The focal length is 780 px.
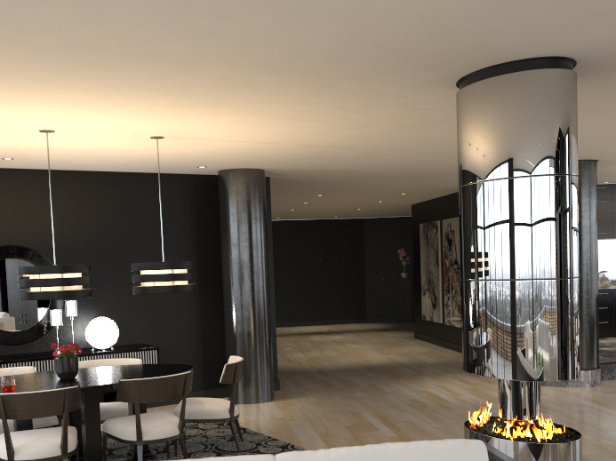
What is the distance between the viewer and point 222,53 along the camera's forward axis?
14.0 ft

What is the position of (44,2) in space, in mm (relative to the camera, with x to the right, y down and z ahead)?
(-1084, -930, 3394)

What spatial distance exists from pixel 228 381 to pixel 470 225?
9.06 feet

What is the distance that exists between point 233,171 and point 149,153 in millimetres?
1570

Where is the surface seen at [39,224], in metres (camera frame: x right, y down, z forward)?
(-2.89, -0.06, 8.62)

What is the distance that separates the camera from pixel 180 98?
5311mm

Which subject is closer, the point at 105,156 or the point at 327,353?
the point at 105,156

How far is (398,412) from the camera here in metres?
8.17

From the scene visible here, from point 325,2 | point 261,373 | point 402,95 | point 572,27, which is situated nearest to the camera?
point 325,2

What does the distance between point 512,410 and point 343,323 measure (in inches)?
614

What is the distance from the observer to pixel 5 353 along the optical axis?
834 cm

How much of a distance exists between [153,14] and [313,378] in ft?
25.9

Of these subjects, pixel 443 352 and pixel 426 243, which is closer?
pixel 443 352

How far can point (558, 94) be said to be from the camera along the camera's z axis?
4.49 metres

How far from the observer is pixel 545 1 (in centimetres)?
354

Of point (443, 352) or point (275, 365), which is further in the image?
point (443, 352)

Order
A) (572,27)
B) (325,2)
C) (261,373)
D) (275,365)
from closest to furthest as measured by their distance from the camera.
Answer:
(325,2) → (572,27) → (261,373) → (275,365)

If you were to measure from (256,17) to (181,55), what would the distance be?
74cm

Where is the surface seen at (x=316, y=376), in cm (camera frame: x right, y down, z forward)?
(13, 209, 1110)

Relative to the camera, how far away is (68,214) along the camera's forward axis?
346 inches

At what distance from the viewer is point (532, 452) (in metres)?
4.44

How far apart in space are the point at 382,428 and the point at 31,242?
13.9 ft

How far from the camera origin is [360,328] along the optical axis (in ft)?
61.9
